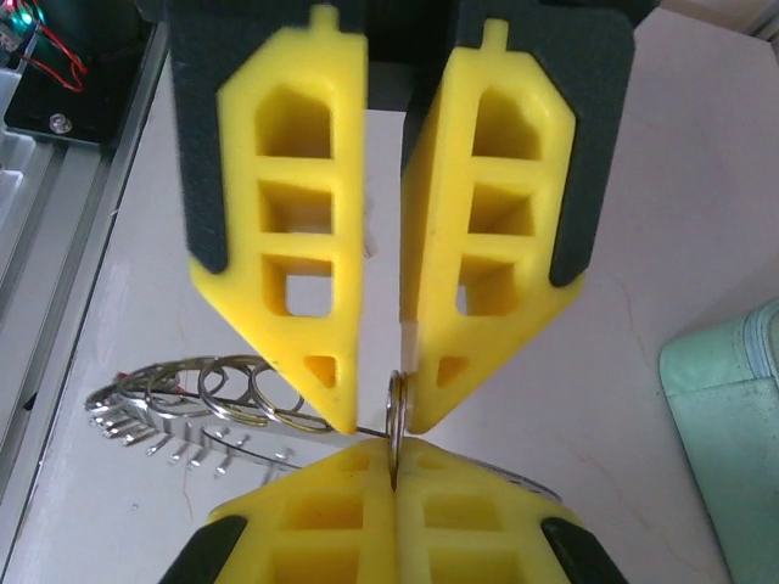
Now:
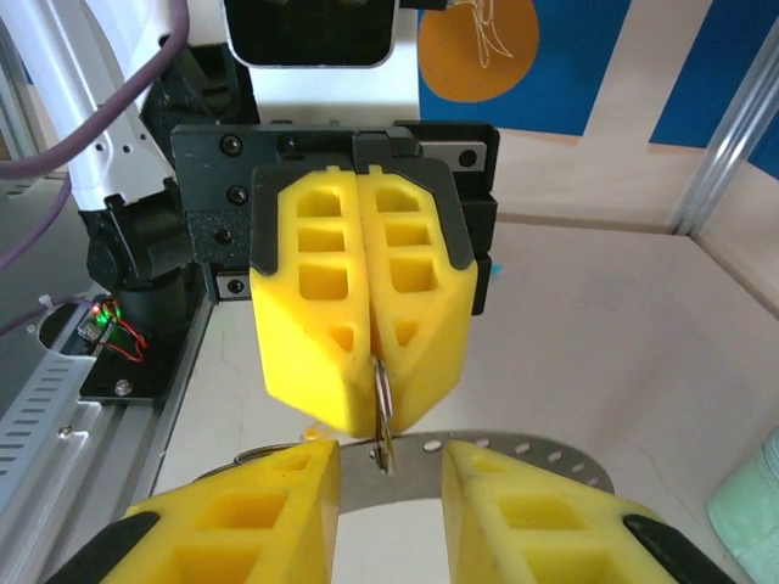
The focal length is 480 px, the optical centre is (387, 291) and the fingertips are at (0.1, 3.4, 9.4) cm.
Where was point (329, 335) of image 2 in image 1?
[304, 365]
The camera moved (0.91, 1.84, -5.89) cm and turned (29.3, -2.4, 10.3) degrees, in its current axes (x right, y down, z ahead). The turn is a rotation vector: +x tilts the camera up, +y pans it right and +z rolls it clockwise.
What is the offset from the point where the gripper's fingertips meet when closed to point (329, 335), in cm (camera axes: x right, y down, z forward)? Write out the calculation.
Match in image 1: (304, 365)
Lens distortion: small
Corrected for the turn = (304, 365) rotated by (-29.3, 2.4, -10.3) degrees = (350, 681)
Shift in y = 681 - 335 = 346 px
Pixels from centre = 681 - 291 = 390 px
Depth = (focal length × move down - pixels from centre × move ahead) / shift = (480 × 1.84 - 390 × (-5.89)) / 346 = (883.2 - (-2297.1)) / 346 = 3180.3 / 346 = 9.2 cm
Right of the camera = (x - centre x) × depth / focal length = (329 - 387) × 9.2 / 480 = -1.1 cm
Down from the camera = (y - centre y) × depth / focal length = (335 - 291) × 9.2 / 480 = 0.8 cm
Offset = (right, down, depth) - fingertips = (-1.1, 0.8, 9.2) - (0.1, 3.4, 9.4) = (-1.2, -2.6, -0.2) cm
Is that point where the fingertips would close? no
